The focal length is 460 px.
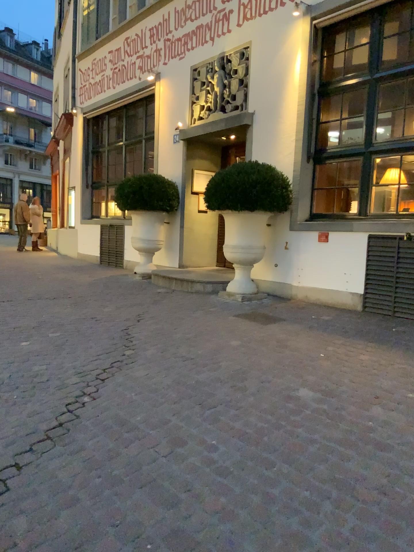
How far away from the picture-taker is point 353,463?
2.13m

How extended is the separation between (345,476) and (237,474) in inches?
18.8

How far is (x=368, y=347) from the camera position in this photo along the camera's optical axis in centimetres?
377

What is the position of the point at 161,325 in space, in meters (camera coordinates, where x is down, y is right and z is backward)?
(0.55, -0.44, -4.54)

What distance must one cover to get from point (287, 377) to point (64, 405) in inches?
58.2

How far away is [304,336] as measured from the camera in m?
4.11

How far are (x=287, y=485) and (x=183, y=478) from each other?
46 cm

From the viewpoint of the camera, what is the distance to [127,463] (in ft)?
7.21

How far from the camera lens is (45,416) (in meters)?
2.69

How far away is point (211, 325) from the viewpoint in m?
4.53

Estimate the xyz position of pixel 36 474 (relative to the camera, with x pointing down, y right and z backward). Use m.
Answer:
(0.96, -0.79, -2.14)

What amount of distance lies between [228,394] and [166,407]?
417mm

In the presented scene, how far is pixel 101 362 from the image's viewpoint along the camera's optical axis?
11.7 feet

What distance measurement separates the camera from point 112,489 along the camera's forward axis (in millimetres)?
2008

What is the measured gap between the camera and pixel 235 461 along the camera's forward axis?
7.13 ft

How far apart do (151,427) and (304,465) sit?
2.84 ft

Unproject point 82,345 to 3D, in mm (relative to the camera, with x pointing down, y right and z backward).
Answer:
(652, -1080, -3980)
